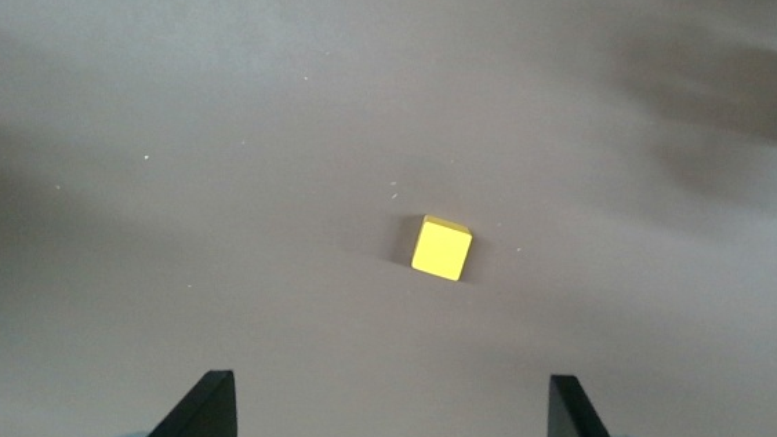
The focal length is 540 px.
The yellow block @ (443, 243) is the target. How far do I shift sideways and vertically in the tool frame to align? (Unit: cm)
Right 2.5 cm, down 3.2 cm.

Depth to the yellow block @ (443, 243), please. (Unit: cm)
53.3 cm.

